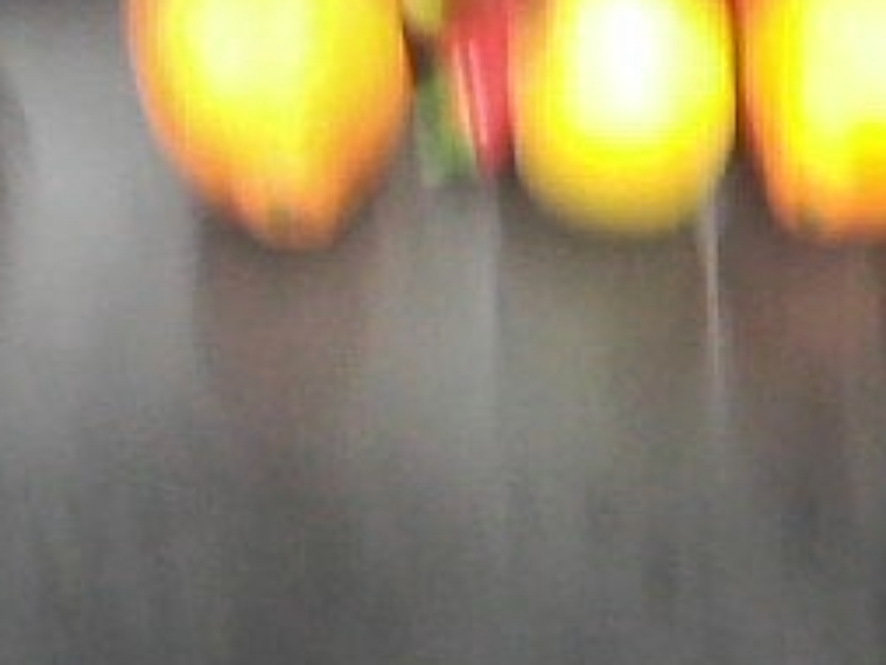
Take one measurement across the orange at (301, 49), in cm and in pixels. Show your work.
Real size ≈ 9.0 cm
Endpoints: (139, 82), (400, 30)
Apparent size = √((400 − 139)² + (82 − 30)²) = 266 px
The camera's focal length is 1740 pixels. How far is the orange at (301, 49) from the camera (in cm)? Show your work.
Distance from the camera = focal length × real size ÷ apparent size = 1740 × 9.0 ÷ 266 = 58.9 cm
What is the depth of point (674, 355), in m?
0.607
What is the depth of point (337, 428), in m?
0.577
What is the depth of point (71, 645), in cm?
51.9
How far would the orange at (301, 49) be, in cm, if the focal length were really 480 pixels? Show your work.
Distance from the camera = focal length × real size ÷ apparent size = 480 × 9.0 ÷ 266 = 16.2 cm
